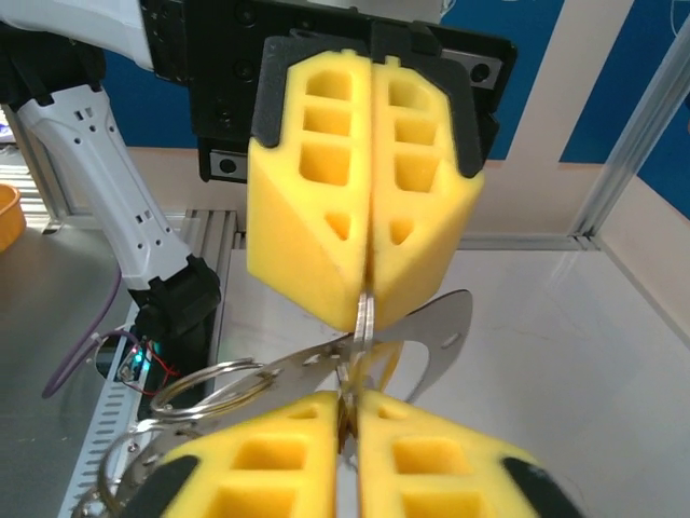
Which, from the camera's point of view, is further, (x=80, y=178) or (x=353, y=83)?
(x=80, y=178)

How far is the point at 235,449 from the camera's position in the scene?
0.218ft

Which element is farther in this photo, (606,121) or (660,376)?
(606,121)

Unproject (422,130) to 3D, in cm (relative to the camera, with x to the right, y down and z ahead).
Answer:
(1.8, -2.9, 9.7)

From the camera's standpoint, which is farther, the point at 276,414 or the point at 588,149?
the point at 588,149

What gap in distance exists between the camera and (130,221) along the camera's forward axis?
0.410 metres

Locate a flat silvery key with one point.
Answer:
[431, 337]

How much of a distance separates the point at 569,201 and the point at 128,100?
2.733 feet

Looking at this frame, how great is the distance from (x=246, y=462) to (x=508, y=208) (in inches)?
34.63

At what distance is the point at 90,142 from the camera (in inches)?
14.91

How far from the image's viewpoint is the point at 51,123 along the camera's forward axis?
0.357 meters

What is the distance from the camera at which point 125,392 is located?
1.647 feet

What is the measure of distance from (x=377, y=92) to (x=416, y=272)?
4.5 cm

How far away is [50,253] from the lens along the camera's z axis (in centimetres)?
66.1

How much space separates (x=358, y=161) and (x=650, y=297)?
858mm

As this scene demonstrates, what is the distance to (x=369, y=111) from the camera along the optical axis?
0.093m

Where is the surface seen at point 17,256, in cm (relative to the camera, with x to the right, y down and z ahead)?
(-50.3, -0.4, 65.0)

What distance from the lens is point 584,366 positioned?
60.2 centimetres
